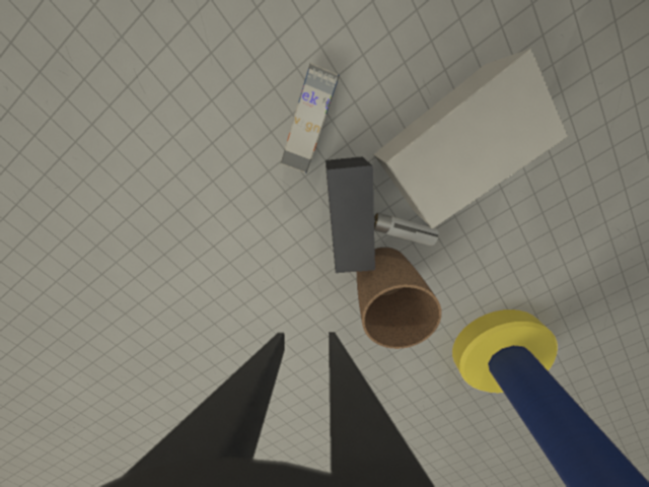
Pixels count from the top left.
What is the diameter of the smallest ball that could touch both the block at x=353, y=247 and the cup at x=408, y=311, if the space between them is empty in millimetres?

4 mm.

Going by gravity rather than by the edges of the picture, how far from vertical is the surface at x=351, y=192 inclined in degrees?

90 deg.

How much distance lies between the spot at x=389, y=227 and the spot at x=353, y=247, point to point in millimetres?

43 mm.

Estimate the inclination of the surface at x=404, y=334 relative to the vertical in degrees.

1 deg.

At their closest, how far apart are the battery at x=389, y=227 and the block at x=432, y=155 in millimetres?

8 mm.

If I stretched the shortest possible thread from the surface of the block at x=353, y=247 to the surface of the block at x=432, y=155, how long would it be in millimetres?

8 mm.

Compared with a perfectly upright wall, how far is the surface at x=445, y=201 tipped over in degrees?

90 deg.

